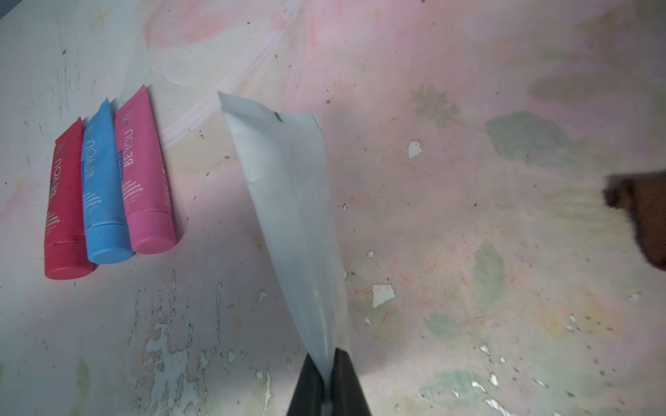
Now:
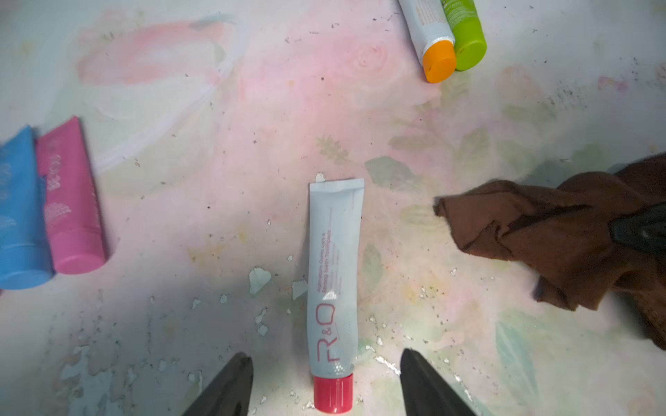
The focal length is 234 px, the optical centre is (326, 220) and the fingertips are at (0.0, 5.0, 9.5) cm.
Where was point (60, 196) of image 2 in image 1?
[133, 173]
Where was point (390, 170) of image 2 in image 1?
[528, 133]
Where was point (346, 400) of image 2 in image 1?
out of view
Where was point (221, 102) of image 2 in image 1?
[287, 53]
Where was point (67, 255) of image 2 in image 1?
[141, 237]
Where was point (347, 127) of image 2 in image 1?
[458, 70]
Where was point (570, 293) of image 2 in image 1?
out of view
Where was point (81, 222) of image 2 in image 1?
[152, 202]
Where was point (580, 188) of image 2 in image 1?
out of view
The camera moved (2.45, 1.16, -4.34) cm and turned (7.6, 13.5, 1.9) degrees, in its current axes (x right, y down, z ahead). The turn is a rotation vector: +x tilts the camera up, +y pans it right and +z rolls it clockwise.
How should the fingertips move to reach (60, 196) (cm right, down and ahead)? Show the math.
Same point in image 1: (133, 173)
Lens distortion: small
With the camera's turn undone = (133, 173) rotated by (-7.6, -13.5, -1.9) degrees = (20, 205)
Shift in x = 20 − 60 = -40 px
Pixels from centre = 20 − 326 = -306 px
Depth = (focal length × move right − pixels from centre × move ahead) ÷ shift = (234 × 2.45 − (-306) × (-4.34)) ÷ (-40) = (573.3 − 1328.04) ÷ (-40) = -754.74 ÷ (-40) = 18.9 cm
Right of the camera = (x − centre x) × depth ÷ focal length = (60 − 326) × 18.9 ÷ 234 = -21.5 cm
Down from the camera = (y − centre y) × depth ÷ focal length = (196 − 220) × 18.9 ÷ 234 = -1.9 cm
Offset = (right, down, depth) − fingertips = (-21.5, -1.9, 18.9) − (0.0, 5.0, 9.5) = (-21.5, -6.9, 9.4) cm
Would the fingertips close on that exact spot? no
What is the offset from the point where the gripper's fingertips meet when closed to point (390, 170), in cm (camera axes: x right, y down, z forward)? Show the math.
Same point in image 1: (528, 133)
Lens distortion: small
With the camera's turn undone = (528, 133) rotated by (-7.6, -13.5, -1.9) degrees = (440, 172)
Shift in x = 440 − 390 = 50 px
Pixels from centre = 440 − 326 = 114 px
Depth = (focal length × move right − pixels from centre × move ahead) ÷ shift = (234 × 2.45 − 114 × (-4.34)) ÷ 50 = (573.3 − (-494.76)) ÷ 50 = 1068.06 ÷ 50 = 21.4 cm
Right of the camera ≈ 5.9 cm
Down from the camera ≈ -4.3 cm
Offset = (right, down, depth) − fingertips = (5.9, -4.3, 21.4) − (0.0, 5.0, 9.5) = (5.9, -9.3, 11.9) cm
Would the fingertips close on that exact spot? no
